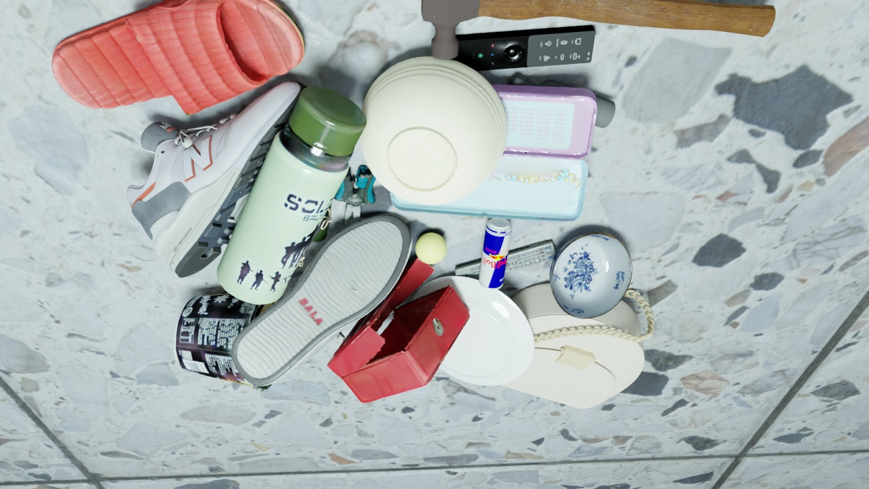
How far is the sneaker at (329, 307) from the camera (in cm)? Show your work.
Edges: (403, 221), (245, 379)
Physical size across the view ~ 28.1 cm
Size in the image = sqrt((403 - 245)**2 + (379 - 221)**2) = 223 px
Focal length ~ 620 px
Distance from the camera = focal length * physical size / size in the image = 620 * 28.1 / 223 = 78.1 cm
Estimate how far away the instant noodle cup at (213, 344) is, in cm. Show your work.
Edges: (225, 292), (209, 376)
Physical size across the view ~ 11.6 cm
Size in the image = sqrt((225 - 209)**2 + (376 - 292)**2) = 86 px
Distance from the camera = focal length * physical size / size in the image = 620 * 11.6 / 86 = 83.6 cm
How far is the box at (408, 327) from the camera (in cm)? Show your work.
Edges: (453, 289), (357, 398)
Physical size across the view ~ 18.7 cm
Size in the image = sqrt((453 - 357)**2 + (398 - 289)**2) = 145 px
Distance from the camera = focal length * physical size / size in the image = 620 * 18.7 / 145 = 80.0 cm
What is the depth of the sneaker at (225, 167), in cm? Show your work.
Edges: (278, 84), (183, 277)
Physical size across the view ~ 22.1 cm
Size in the image = sqrt((278 - 183)**2 + (277 - 84)**2) = 215 px
Distance from the camera = focal length * physical size / size in the image = 620 * 22.1 / 215 = 63.7 cm
